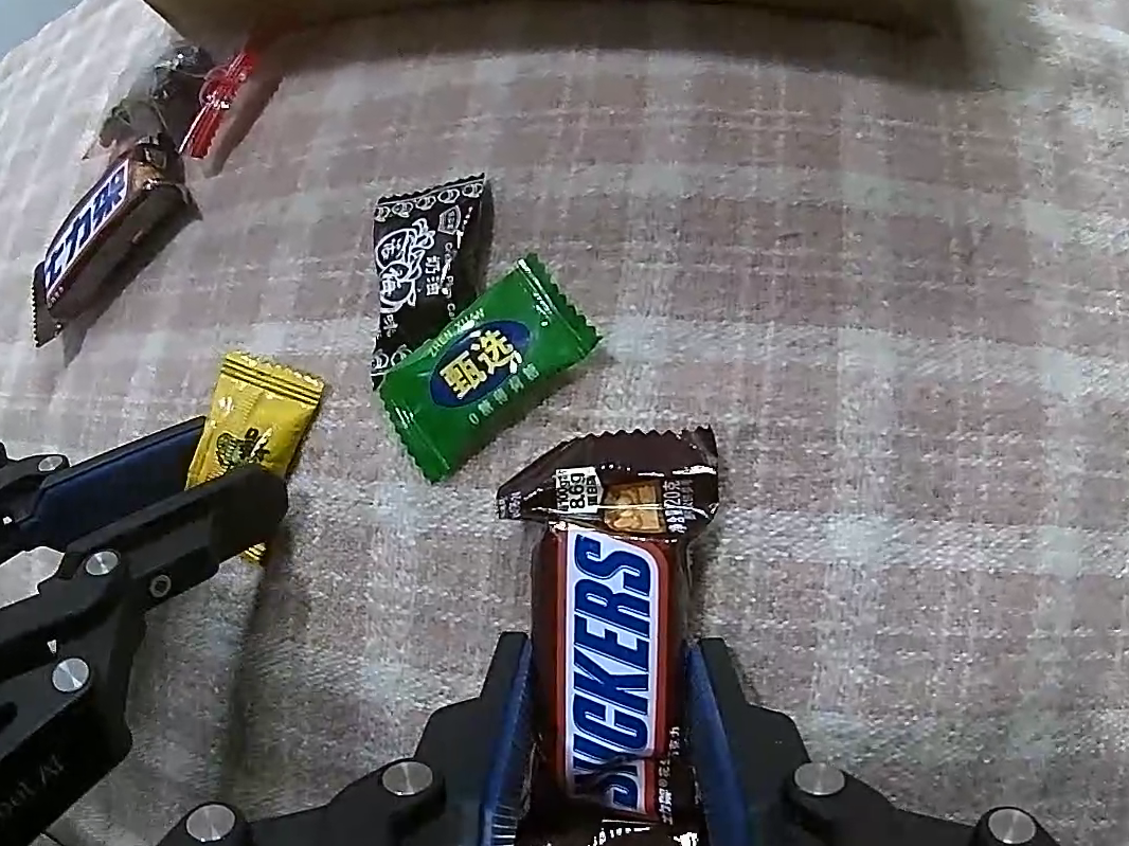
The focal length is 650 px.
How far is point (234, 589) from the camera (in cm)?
14.3
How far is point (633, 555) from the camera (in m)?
0.110
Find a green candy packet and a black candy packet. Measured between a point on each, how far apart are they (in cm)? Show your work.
Green candy packet: at (502, 353), depth ~ 12.8 cm
Black candy packet: at (431, 237), depth ~ 13.5 cm
Difference in the image plane ~ 3.4 cm
Depth difference = 13.5 - 12.8 = 0.7 cm
Total distance = sqrt(difference in the image plane**2 + depth difference**2) = sqrt(3.4**2 + 0.7**2) = 3.5 cm
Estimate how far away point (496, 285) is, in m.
0.128
